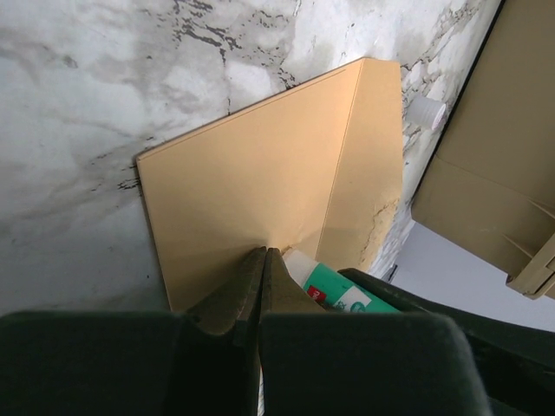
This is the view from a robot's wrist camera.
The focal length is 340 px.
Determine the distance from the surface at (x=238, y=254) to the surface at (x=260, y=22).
approx. 0.083 metres

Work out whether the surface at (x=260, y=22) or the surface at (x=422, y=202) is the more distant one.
the surface at (x=422, y=202)

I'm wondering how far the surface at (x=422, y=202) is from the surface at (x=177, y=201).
approx. 0.445 metres

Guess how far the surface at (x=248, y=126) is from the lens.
approx. 0.103 metres

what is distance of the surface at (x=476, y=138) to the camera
approx. 0.392 metres

